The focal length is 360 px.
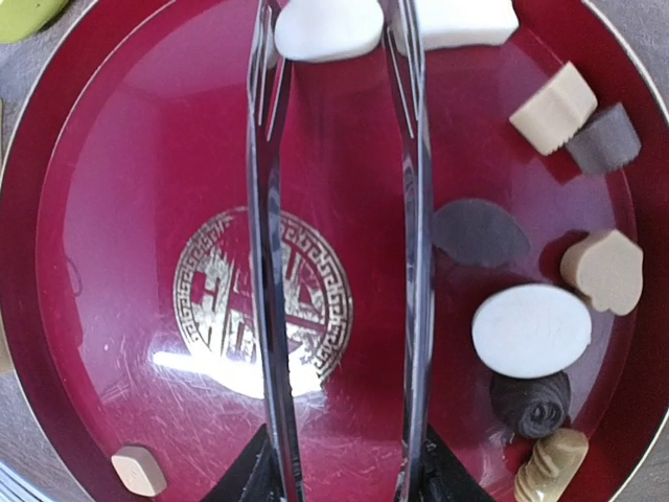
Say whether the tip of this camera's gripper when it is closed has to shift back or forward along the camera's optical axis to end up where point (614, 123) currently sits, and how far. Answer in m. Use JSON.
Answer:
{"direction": "back", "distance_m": 0.018}

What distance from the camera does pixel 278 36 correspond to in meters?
0.096

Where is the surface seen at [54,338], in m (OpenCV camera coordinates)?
(-0.156, 0.049, 0.146)

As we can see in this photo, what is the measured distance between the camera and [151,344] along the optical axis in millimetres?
132

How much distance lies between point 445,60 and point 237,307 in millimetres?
113

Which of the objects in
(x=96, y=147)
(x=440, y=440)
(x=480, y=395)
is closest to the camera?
(x=440, y=440)

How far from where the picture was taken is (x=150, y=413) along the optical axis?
13.5 cm

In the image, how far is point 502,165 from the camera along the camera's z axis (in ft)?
0.341

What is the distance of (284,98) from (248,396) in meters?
0.110

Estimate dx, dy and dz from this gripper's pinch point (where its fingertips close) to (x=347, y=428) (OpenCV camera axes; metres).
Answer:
(0.001, 0.011, 0.026)

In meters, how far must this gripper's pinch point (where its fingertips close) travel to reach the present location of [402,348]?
0.035

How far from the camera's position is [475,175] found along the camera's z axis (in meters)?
0.106

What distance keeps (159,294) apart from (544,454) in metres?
0.155

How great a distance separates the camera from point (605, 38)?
0.074 m

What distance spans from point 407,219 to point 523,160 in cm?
4.4

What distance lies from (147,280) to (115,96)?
85 millimetres

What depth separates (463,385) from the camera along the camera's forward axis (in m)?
0.110

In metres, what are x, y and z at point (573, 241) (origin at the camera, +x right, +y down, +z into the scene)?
(0.078, -0.002, 0.101)

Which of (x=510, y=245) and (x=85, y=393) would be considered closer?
(x=510, y=245)

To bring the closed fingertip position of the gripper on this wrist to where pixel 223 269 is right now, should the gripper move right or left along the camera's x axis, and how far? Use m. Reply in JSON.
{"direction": "left", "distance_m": 0.043}

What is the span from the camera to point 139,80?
0.126 m

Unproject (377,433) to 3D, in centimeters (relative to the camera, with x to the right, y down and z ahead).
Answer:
(1.4, 6.7, 11.6)

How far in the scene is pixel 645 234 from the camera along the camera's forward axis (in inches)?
3.54

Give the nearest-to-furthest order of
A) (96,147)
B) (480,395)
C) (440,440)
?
(440,440) < (480,395) < (96,147)

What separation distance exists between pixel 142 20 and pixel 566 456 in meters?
0.242

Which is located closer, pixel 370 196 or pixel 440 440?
pixel 440 440

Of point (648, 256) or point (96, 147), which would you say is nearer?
point (648, 256)
